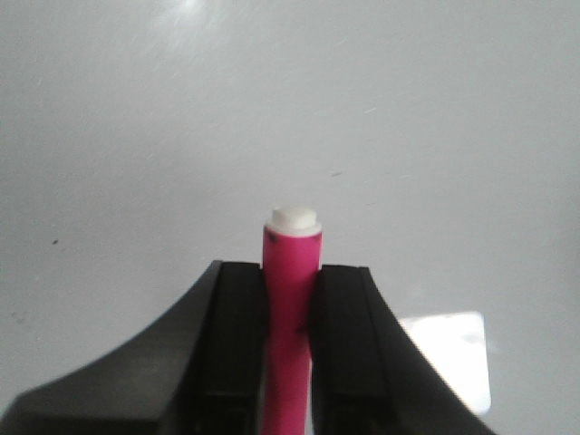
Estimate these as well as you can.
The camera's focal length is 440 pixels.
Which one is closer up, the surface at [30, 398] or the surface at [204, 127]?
The surface at [30, 398].
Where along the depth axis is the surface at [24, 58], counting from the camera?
0.194 m.
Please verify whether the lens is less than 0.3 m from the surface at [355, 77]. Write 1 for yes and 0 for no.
1
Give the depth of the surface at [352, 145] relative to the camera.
0.209 m.
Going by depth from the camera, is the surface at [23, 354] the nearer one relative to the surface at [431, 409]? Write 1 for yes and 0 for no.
0
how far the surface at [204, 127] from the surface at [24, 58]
0.081 m.
